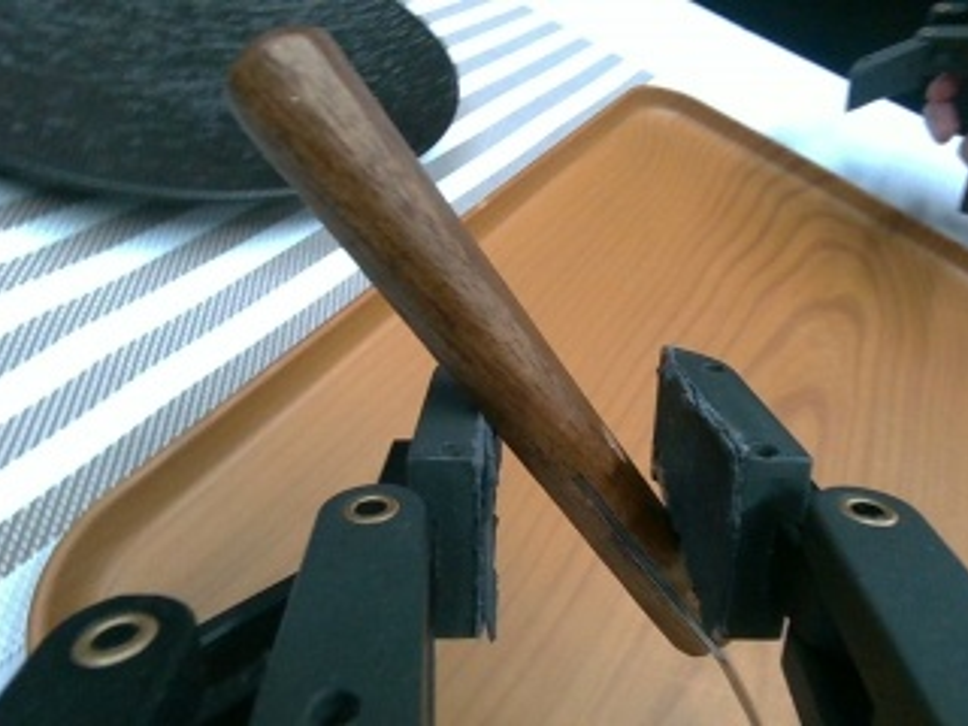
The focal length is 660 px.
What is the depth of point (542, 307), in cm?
23.6
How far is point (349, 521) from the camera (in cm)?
6.7
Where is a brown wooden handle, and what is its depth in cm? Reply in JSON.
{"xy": [310, 113], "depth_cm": 6.8}
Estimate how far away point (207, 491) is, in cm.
15.9
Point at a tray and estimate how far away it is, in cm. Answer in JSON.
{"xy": [670, 234], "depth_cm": 29.1}
